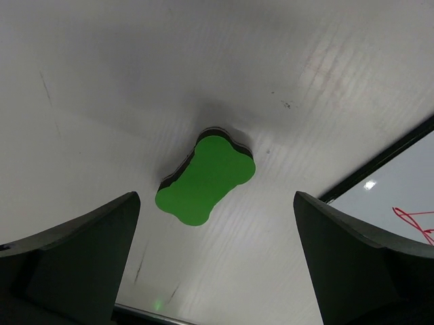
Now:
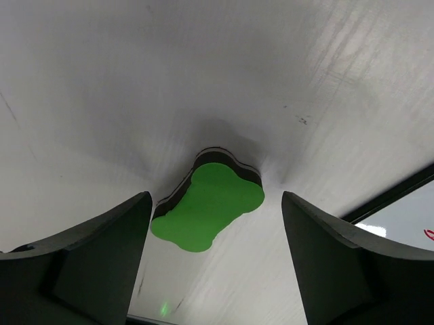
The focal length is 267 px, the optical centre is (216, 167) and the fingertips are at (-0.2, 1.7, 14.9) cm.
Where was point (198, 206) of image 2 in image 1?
[198, 177]
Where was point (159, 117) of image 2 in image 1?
[170, 100]
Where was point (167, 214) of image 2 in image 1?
[171, 185]
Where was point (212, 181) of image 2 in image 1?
[212, 153]
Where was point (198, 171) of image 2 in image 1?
[200, 143]
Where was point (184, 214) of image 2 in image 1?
[186, 185]
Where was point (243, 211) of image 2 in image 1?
[237, 183]
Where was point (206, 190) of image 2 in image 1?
[206, 162]
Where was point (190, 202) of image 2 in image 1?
[192, 173]
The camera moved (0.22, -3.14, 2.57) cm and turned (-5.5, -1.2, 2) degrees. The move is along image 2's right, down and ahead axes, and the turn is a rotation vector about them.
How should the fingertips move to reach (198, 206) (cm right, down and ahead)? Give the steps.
In image 1: (198, 177)
Lens distortion: small
With the camera's turn undone = (198, 177) rotated by (5.5, 1.2, -2) degrees = (204, 152)
Shift in y = 152 − 206 = -54 px
Pixels from centre = 152 − 167 = -15 px
Depth = (focal length × move down − pixels from centre × move ahead) ÷ shift = (267 × (-3.14) − (-15) × 2.57) ÷ (-54) = (-838.38 − (-38.55)) ÷ (-54) = -799.83 ÷ (-54) = 14.8 cm
Right of the camera = (x − centre x) × depth ÷ focal length = (198 − 216) × 14.8 ÷ 267 = -1.0 cm
Down from the camera = (y − centre y) × depth ÷ focal length = (206 − 167) × 14.8 ÷ 267 = 2.2 cm
From the fingertips = (right, down, depth) − fingertips = (-1.0, 2.2, 14.8) − (-0.2, 1.7, 14.9) = (-0.8, 0.5, -0.1) cm
If I closed now, would that point be between the fingertips? yes
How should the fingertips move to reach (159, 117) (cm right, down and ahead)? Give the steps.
In image 1: (170, 100)
Lens distortion: small
With the camera's turn undone = (170, 100) rotated by (5.5, 1.2, -2) degrees = (172, 74)
Shift in y = 74 − 117 = -43 px
Pixels from centre = 74 − 167 = -93 px
Depth = (focal length × move down − pixels from centre × move ahead) ÷ shift = (267 × (-3.14) − (-93) × 2.57) ÷ (-43) = (-838.38 − (-239.01)) ÷ (-43) = -599.37 ÷ (-43) = 13.9 cm
Right of the camera = (x − centre x) × depth ÷ focal length = (159 − 216) × 13.9 ÷ 267 = -3.0 cm
Down from the camera = (y − centre y) × depth ÷ focal length = (117 − 167) × 13.9 ÷ 267 = -2.6 cm
From the fingertips = (right, down, depth) − fingertips = (-3.0, -2.6, 13.9) − (-0.2, 1.7, 14.9) = (-2.8, -4.3, -1.0) cm
If I closed now, would that point be between the fingertips? no
